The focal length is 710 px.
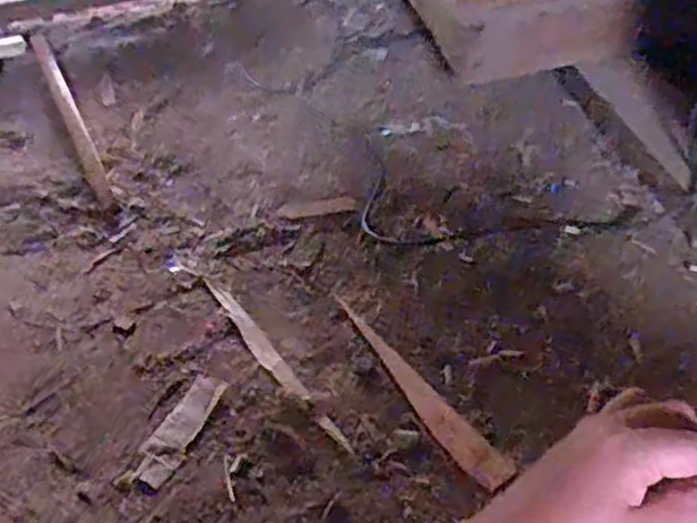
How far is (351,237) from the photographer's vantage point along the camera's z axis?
3.332 feet

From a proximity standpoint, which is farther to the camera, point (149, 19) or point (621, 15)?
point (149, 19)

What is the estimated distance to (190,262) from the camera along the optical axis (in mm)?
1025

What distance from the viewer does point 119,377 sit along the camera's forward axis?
0.875 metres

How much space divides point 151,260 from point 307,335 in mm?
293

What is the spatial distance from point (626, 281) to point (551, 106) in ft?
1.123

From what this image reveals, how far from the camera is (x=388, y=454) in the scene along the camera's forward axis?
2.560 ft

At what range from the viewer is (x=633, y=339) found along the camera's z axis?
0.821m

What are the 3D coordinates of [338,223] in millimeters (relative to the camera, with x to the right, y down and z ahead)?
(-14, -55, 1035)

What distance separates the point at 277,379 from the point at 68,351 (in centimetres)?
28.5

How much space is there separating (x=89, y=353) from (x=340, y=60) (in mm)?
699

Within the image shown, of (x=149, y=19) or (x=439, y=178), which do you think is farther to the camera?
(x=149, y=19)

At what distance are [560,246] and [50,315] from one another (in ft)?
2.276

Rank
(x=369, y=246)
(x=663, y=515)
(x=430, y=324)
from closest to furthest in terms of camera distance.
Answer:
(x=663, y=515) < (x=430, y=324) < (x=369, y=246)

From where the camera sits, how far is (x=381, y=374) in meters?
0.844

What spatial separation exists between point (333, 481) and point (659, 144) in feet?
2.140

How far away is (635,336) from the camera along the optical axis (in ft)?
2.697

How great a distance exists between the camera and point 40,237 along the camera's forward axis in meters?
1.105

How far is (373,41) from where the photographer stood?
4.279 feet

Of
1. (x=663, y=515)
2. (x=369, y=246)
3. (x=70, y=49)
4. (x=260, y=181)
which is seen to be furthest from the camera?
(x=70, y=49)

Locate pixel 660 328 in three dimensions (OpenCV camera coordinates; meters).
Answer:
(0.361, 0.078, 0.827)

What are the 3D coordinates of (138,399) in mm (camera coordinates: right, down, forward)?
(-250, 164, 850)

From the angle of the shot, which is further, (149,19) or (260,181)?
(149,19)
